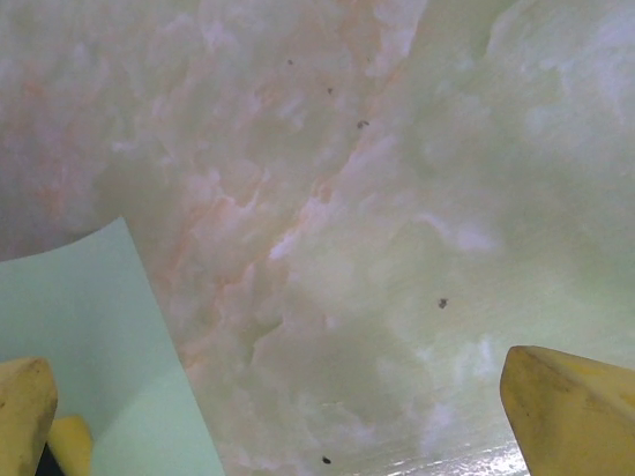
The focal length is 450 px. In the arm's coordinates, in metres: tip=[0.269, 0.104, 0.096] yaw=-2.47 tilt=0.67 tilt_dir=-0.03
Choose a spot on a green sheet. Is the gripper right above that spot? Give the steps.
Green sheet: pixel (76, 305)
Going straight down, the gripper lands at: (399, 289)
Gap right in the image ~ -0.189 m
Gap up in the image ~ -0.026 m
Image right, in the arm's axes = (cos(yaw), sin(yaw)) = (cos(-2.47), sin(-2.47)) = (-0.783, -0.622)
Image up, in the arm's axes = (-sin(yaw), cos(yaw)) = (0.622, -0.783)
Move = gap right * image right + gap up * image up = -0.189 * (-0.783, -0.622) + (-0.026) * (0.622, -0.783) = (0.132, 0.138) m
Target = tip + move = (0.269, 0.104) + (0.132, 0.138) = (0.401, 0.242) m
Length of the move = sqrt(0.132**2 + 0.138**2) = 0.191 m
Lined up (within 0.02 m)? 0.191 >= 0.02, so no
